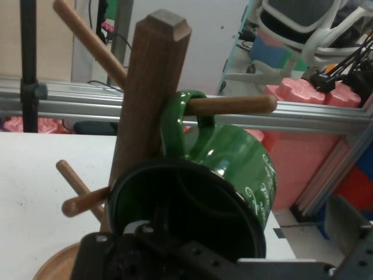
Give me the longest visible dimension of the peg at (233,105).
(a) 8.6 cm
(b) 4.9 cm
(b) 4.9 cm

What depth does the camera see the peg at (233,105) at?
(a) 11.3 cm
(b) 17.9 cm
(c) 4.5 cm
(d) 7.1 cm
(b) 17.9 cm

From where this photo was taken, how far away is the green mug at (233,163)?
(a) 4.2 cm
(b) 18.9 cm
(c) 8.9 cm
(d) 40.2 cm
(b) 18.9 cm

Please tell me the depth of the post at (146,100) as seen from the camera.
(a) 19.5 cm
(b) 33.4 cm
(a) 19.5 cm

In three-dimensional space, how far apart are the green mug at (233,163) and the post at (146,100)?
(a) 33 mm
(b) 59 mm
(b) 59 mm

